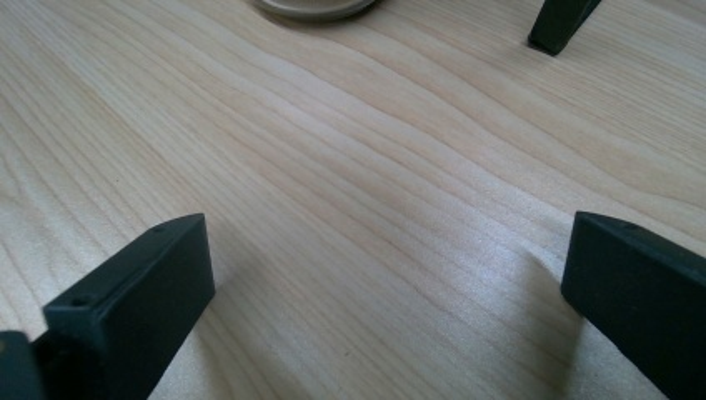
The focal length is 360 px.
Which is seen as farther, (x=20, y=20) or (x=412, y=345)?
(x=20, y=20)

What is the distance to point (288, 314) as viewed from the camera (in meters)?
0.09

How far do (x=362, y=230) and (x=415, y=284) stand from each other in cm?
2.1

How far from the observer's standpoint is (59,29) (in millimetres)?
143

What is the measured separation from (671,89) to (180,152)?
174mm

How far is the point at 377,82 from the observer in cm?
13.2

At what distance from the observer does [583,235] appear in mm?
78

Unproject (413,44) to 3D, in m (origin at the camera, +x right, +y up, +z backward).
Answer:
(0.024, 0.061, -0.141)

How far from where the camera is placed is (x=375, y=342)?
9.1cm

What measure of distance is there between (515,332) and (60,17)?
201 mm

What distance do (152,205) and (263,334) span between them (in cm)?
5.2

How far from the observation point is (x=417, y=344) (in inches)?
3.56

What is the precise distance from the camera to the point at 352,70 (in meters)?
0.13

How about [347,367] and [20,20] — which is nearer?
[347,367]

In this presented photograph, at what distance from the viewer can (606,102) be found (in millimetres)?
128

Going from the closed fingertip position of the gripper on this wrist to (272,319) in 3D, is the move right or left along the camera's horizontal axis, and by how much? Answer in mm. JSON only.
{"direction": "left", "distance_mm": 29}

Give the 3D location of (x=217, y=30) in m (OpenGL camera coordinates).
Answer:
(-0.054, 0.067, -0.144)

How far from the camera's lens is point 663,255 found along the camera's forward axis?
0.06 meters

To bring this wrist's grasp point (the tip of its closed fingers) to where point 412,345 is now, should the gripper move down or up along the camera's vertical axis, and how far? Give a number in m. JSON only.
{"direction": "down", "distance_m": 0.030}

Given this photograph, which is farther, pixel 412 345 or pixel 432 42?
pixel 432 42

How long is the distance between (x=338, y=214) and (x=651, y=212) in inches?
3.71

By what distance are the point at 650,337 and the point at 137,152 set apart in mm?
139

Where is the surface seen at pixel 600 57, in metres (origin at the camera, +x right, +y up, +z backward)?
(0.096, 0.055, -0.138)

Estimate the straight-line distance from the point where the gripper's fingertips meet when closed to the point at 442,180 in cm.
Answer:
2.3

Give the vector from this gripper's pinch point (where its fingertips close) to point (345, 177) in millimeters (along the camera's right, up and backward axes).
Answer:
(-11, 13, 0)
